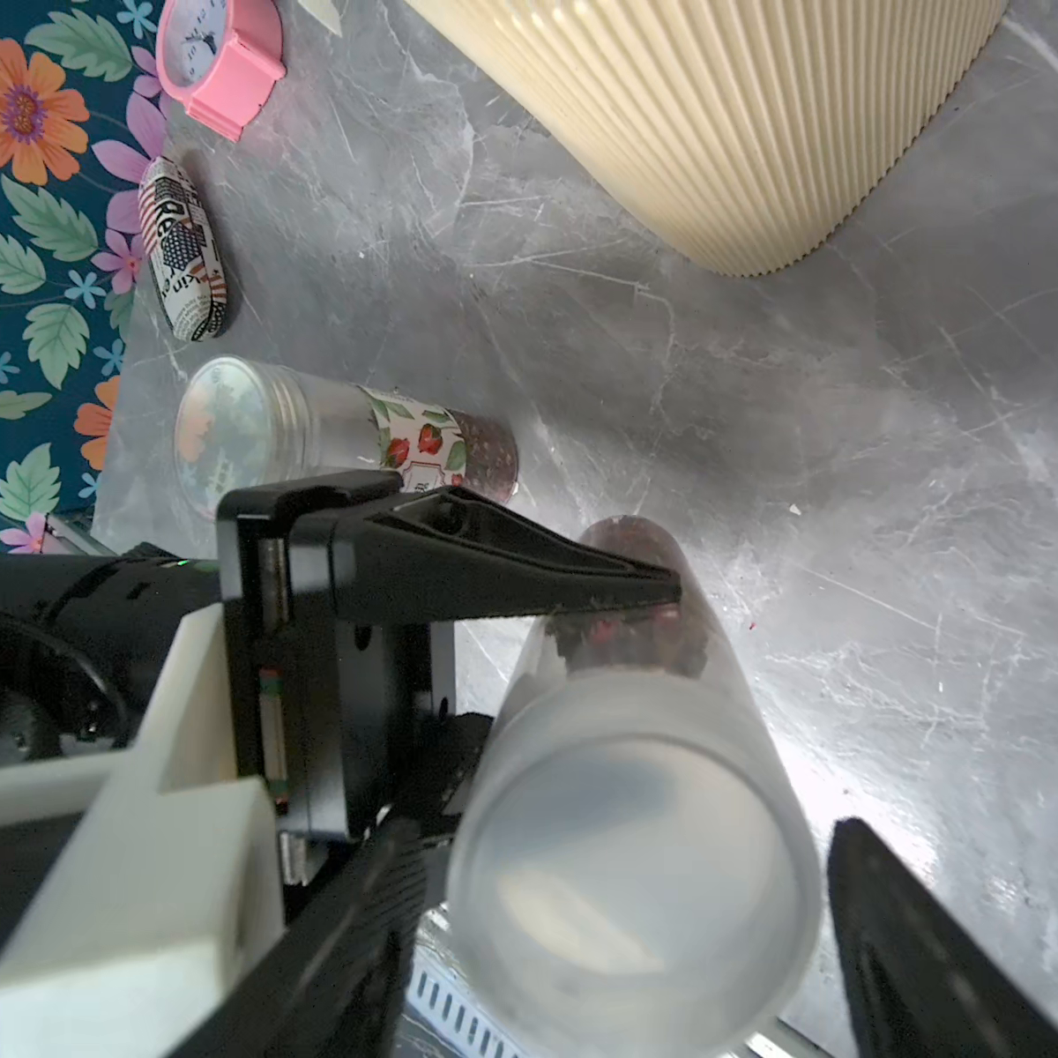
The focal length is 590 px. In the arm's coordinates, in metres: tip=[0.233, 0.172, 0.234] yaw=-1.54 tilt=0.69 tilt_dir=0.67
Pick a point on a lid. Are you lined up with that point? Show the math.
Lid: at (229, 435)
Where the gripper would land if it went straight down: (809, 658)
Error right in the image ≈ -0.201 m
Error up in the image ≈ 0.090 m
Image right, in the arm's axes = (cos(yaw), sin(yaw)) = (cos(-1.54), sin(-1.54)) = (0.031, -1.000)
Image up, in the arm's axes = (-sin(yaw), cos(yaw)) = (1.000, 0.031)
Move = error right * image right + error up * image up = -0.201 * (0.031, -1.000) + 0.090 * (1.000, 0.031) = (0.084, 0.204) m
New position = tip + move = (0.233, 0.172) + (0.084, 0.204) = (0.317, 0.376) m
Distance to move = sqrt(0.084^2 + 0.204^2) = 0.221 m
Lined up (within 0.02 m)? 0.221 >= 0.02, so no
